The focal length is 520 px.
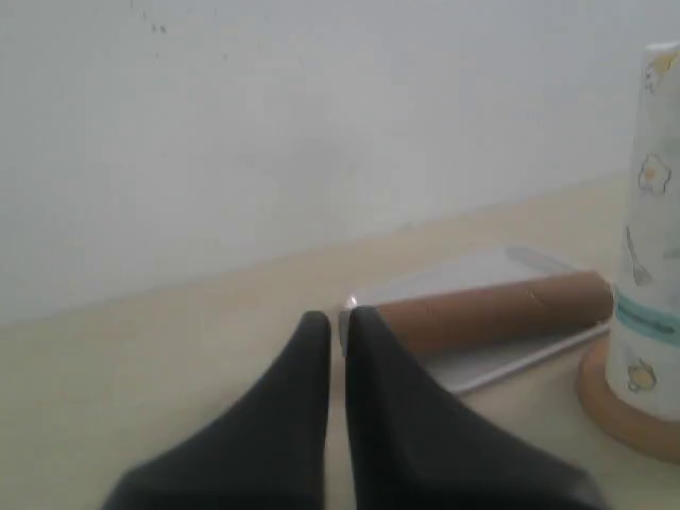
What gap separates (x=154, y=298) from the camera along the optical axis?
66.4 cm

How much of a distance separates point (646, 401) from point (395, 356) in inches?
13.63

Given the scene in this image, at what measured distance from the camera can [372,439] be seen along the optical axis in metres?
0.073

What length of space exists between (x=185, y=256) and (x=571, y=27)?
63.0cm

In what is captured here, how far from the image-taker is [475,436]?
0.217 ft

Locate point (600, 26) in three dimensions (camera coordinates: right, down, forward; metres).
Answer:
(0.385, -0.301, 0.776)

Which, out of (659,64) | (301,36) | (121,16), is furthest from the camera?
(301,36)

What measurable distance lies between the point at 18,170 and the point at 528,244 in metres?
0.609

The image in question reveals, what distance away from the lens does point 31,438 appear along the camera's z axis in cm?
43.9

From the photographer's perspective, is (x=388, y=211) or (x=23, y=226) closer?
(x=23, y=226)

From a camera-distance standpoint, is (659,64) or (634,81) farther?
(634,81)

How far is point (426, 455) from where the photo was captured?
6.0 centimetres

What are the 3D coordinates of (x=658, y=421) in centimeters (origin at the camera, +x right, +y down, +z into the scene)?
(21.7, 12.9, 35.8)

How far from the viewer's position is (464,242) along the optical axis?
2.320 ft

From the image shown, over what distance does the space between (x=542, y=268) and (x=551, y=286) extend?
0.139 meters

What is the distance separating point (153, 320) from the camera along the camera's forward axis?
60.9cm

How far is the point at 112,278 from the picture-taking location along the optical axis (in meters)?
0.659

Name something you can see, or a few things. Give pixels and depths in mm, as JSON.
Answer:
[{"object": "cardboard tube", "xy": [494, 310], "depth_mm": 452}, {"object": "pale desk", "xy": [160, 352], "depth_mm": 542}, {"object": "white tray", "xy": [499, 360], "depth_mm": 452}]
